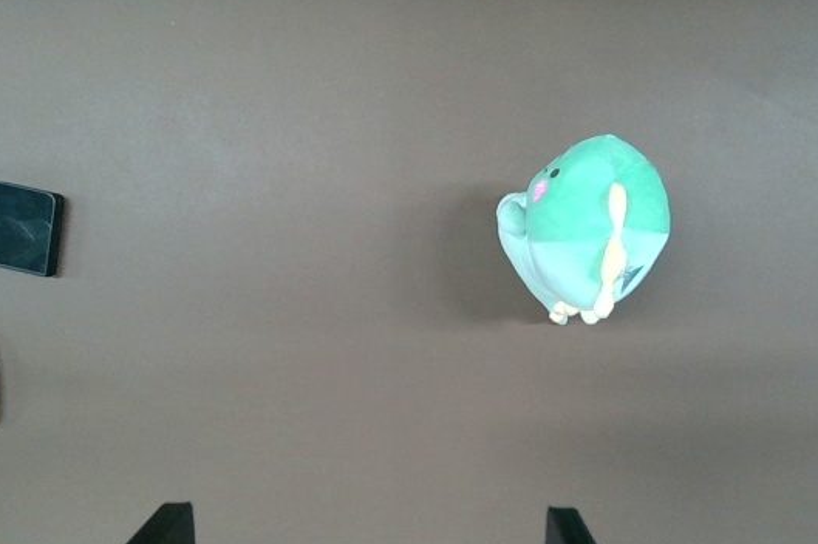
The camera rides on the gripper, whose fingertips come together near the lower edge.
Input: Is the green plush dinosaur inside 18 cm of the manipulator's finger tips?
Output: No
